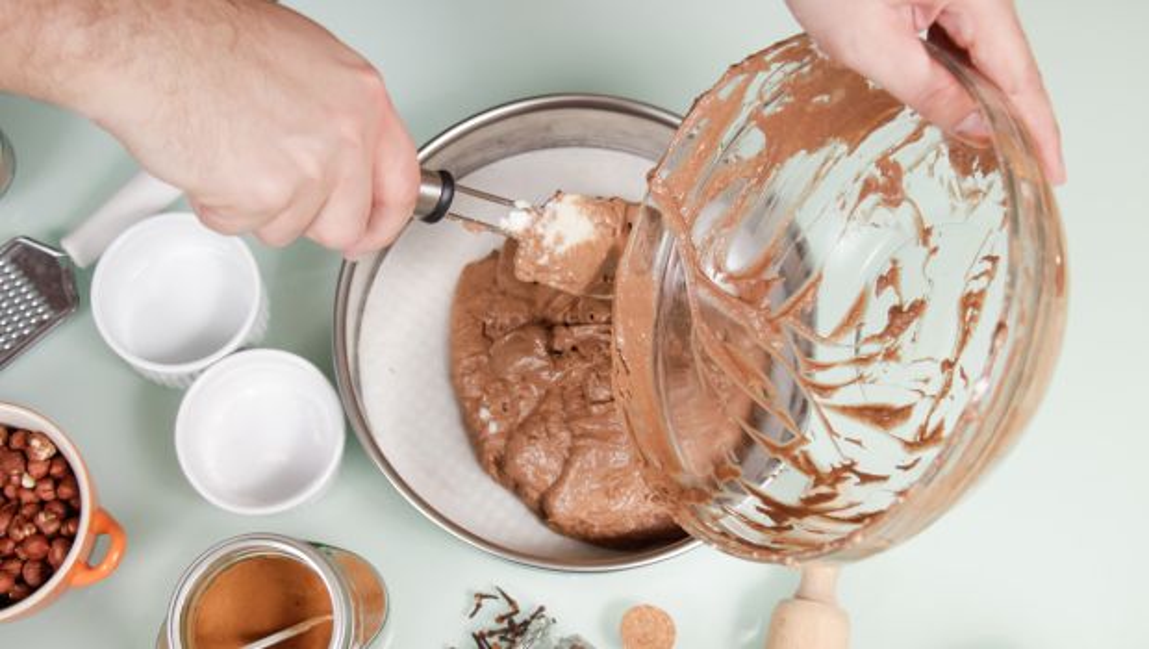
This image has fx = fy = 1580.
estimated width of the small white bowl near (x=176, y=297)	8.3 centimetres.
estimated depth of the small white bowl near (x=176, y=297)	75.6 centimetres.
